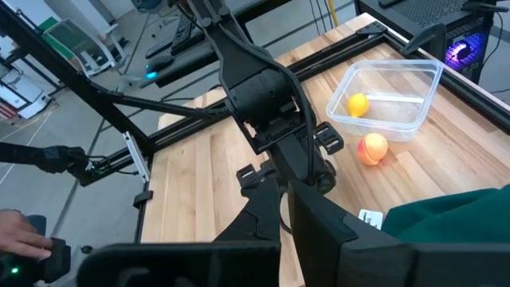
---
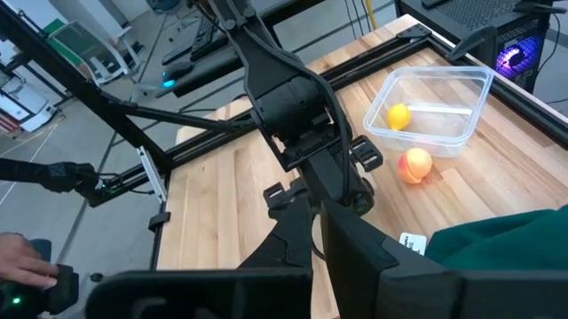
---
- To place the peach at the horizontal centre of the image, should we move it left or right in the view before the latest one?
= left
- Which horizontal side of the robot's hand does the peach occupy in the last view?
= right
